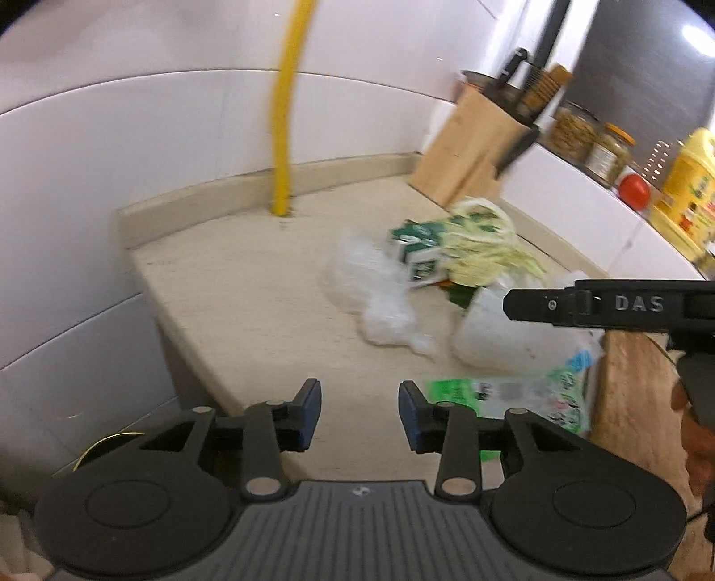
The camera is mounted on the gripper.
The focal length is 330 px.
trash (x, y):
x=445, y=272
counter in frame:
yes
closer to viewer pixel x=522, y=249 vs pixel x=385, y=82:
pixel x=522, y=249
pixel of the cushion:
not in frame
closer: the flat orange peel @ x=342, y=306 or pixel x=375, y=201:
no flat orange peel visible
